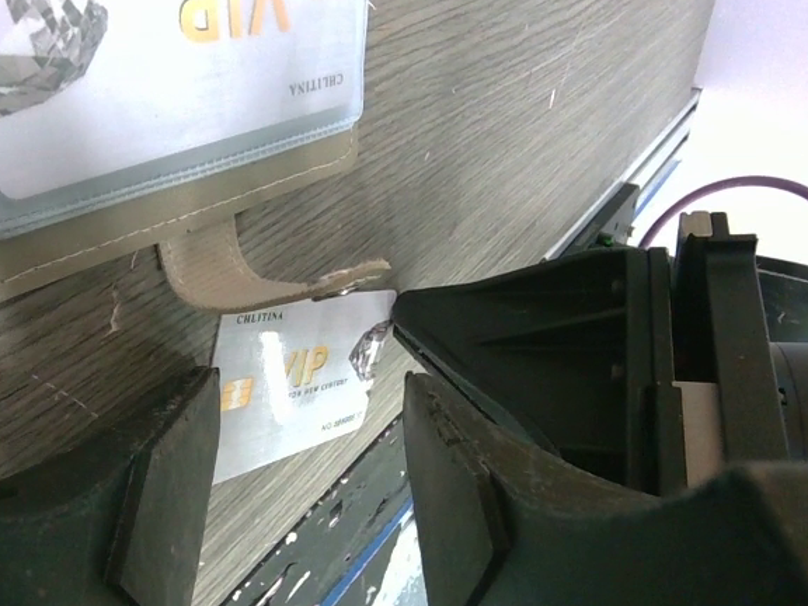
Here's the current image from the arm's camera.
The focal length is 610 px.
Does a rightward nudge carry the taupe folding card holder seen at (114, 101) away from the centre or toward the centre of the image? Toward the centre.
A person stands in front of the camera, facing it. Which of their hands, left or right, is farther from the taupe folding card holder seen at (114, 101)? Left.
